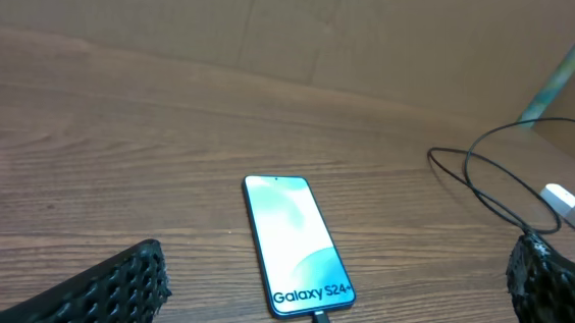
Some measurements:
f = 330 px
### Where do I need to move, side to side and up and down, to be pointing at the phone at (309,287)? Tell me briefly.
Go 1.4 centimeters left and 15.7 centimeters down.

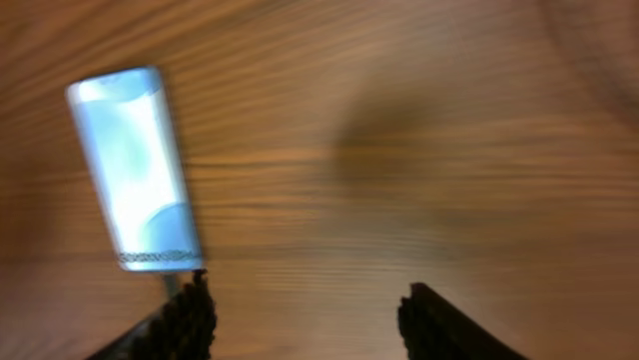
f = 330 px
### Where do I need to move, side to side and up and down, to be pointing at the phone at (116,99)? Tell me briefly.
Go 14.7 centimeters left and 2.6 centimeters up.

